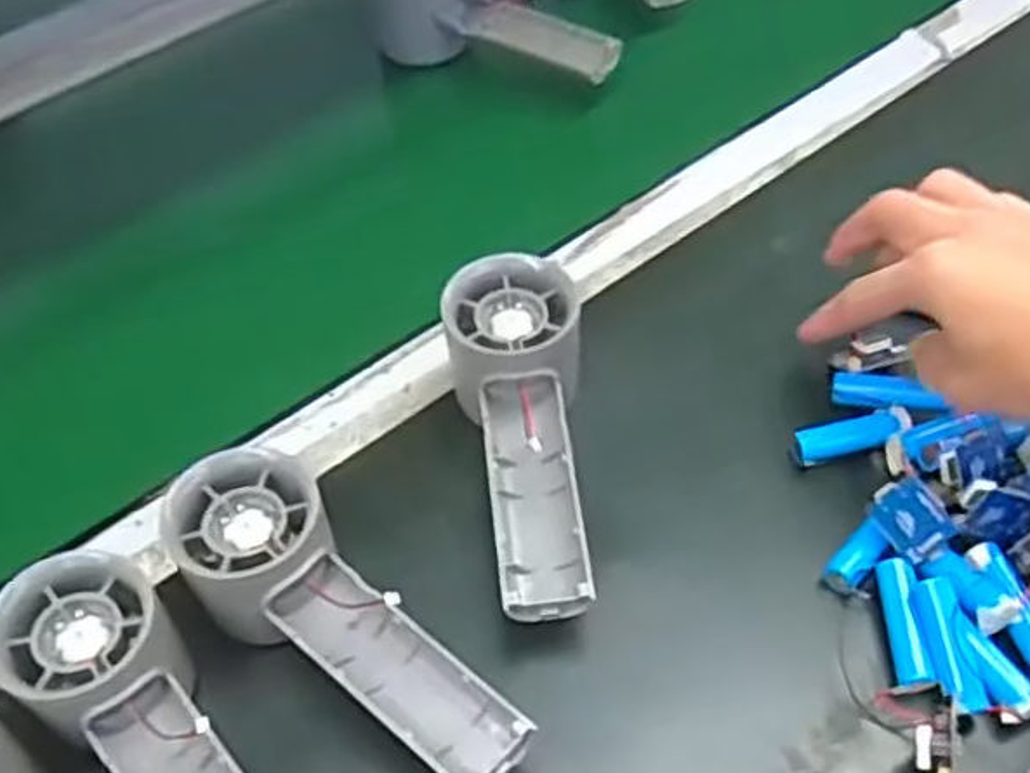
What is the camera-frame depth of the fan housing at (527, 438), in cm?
44.0
